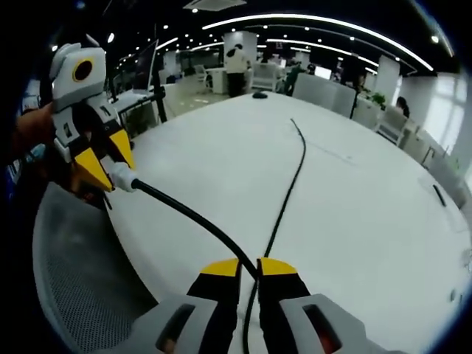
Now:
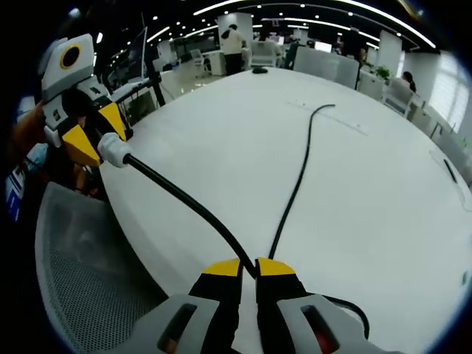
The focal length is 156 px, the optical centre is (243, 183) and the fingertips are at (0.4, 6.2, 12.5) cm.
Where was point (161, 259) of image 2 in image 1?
[153, 268]
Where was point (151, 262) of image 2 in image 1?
[144, 271]
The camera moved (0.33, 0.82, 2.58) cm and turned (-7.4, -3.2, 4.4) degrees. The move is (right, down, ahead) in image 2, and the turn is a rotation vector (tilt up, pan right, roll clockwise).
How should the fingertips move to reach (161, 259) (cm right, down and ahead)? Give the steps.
Same point in image 1: (153, 268)
Lens distortion: too large to triangulate
Depth by eye ≈ 19.0 cm
Right of the camera ≈ -12.2 cm
Down from the camera ≈ 11.3 cm
Offset = (right, down, depth) - fingertips = (-12.2, 11.3, 19.0) - (0.4, 6.2, 12.5) = (-12.6, 5.1, 6.5) cm
Between the fingers? no
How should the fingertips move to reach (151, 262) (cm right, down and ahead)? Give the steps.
Same point in image 1: (144, 271)
Lens distortion: too large to triangulate
Depth by eye ≈ 18.5 cm
Right of the camera ≈ -13.9 cm
Down from the camera ≈ 12.1 cm
Offset = (right, down, depth) - fingertips = (-13.9, 12.1, 18.5) - (0.4, 6.2, 12.5) = (-14.3, 5.9, 6.0) cm
Between the fingers? no
